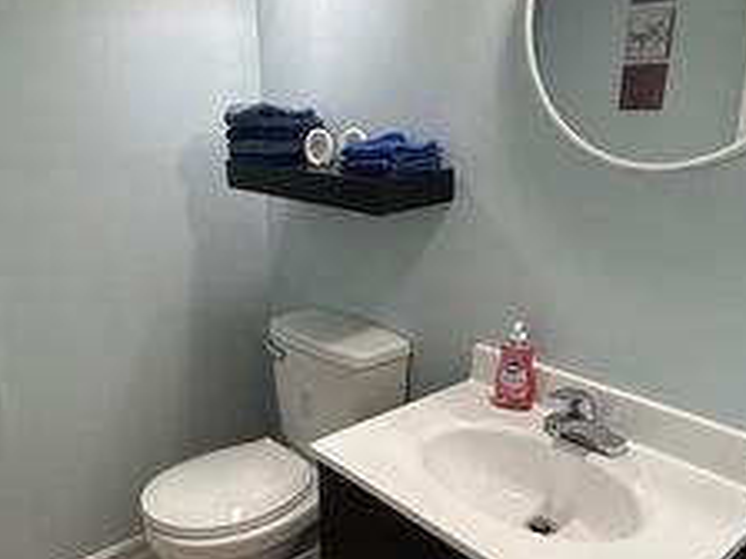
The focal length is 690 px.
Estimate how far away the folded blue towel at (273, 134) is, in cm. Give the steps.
Endpoints: (226, 135), (309, 133)
Actual size ≈ 20.7 cm
Size in the image = √((309 − 226)² + (135 − 133)²) = 83 px
Depth = focal length × actual size ÷ size in the image = 690 × 20.7 ÷ 83 = 172.1 cm
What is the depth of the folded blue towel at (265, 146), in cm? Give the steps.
Endpoints: (226, 145), (304, 148)
Actual size ≈ 19.4 cm
Size in the image = √((304 − 226)² + (148 − 145)²) = 78 px
Depth = focal length × actual size ÷ size in the image = 690 × 19.4 ÷ 78 = 171.6 cm
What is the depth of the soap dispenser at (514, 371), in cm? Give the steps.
Endpoints: (521, 319), (512, 411)
Actual size ≈ 18.5 cm
Size in the image = √((521 − 512)² + (411 − 319)²) = 92 px
Depth = focal length × actual size ÷ size in the image = 690 × 18.5 ÷ 92 = 138.8 cm
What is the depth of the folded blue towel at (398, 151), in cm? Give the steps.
Endpoints: (341, 151), (443, 151)
Actual size ≈ 21.7 cm
Size in the image = 443 − 341 = 102 px
Depth = focal length × actual size ÷ size in the image = 690 × 21.7 ÷ 102 = 146.8 cm
